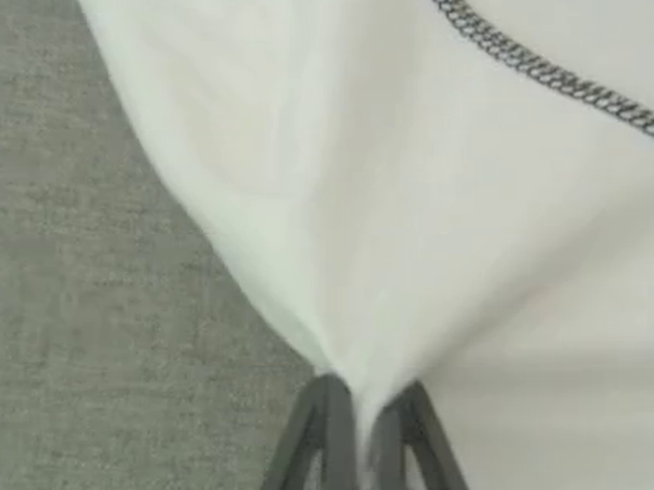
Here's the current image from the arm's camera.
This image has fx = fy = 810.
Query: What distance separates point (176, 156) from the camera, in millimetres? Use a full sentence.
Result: Point (176, 156) has a depth from the camera of 151 millimetres.
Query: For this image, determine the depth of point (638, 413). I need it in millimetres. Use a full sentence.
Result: In camera coordinates, point (638, 413) has a depth of 148 millimetres.
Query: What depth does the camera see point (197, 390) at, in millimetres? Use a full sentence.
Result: From the viewpoint of this photo, point (197, 390) is 143 millimetres away.
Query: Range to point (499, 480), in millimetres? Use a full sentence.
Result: From where the picture was taken, point (499, 480) is about 138 millimetres away.
